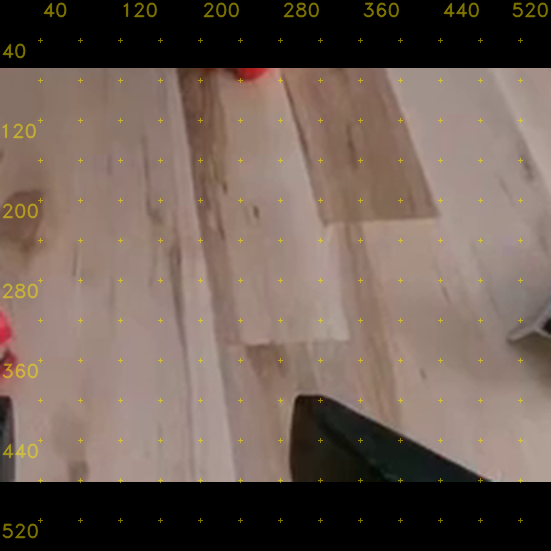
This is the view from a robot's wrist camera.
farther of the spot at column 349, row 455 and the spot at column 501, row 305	The spot at column 501, row 305.
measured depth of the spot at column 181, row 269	29 centimetres.
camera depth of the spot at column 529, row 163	34 centimetres.
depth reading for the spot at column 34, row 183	30 centimetres.
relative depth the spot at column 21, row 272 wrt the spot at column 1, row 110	-5 centimetres.
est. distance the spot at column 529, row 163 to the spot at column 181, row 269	14 centimetres.
